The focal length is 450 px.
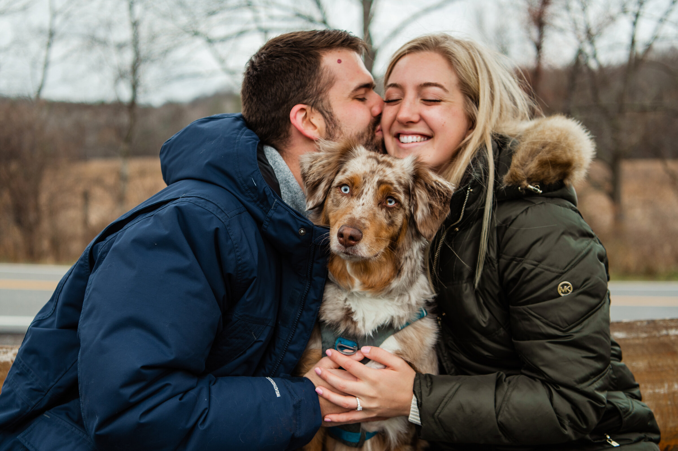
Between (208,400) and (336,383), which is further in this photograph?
(336,383)

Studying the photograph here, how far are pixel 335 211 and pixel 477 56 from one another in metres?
1.39

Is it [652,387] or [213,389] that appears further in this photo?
[652,387]

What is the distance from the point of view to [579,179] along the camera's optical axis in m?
2.41

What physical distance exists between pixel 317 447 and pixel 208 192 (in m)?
1.57

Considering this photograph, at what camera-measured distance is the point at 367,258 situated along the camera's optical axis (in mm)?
2562

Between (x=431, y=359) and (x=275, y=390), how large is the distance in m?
1.07

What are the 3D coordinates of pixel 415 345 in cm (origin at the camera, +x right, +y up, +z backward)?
(46, -72, -268)

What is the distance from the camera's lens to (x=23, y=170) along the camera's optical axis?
12414 mm

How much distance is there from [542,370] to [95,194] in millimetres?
15153

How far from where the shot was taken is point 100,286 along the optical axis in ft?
5.96

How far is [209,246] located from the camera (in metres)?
2.06

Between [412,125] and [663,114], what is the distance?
15.5 meters

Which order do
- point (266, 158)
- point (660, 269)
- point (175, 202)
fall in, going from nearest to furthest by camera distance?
point (175, 202)
point (266, 158)
point (660, 269)

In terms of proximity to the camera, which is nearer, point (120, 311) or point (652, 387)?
point (120, 311)

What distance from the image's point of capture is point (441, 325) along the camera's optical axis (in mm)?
2836

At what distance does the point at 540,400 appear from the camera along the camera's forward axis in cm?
217

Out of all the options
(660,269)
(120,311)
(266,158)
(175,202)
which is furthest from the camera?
(660,269)

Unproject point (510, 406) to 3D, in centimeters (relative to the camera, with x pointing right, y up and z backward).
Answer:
(85, -90, -221)

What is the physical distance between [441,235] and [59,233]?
12.7 metres

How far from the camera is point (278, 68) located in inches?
117

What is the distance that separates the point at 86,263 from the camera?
6.86 feet

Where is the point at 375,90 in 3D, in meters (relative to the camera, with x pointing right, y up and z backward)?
(0.32, 1.16, -3.82)
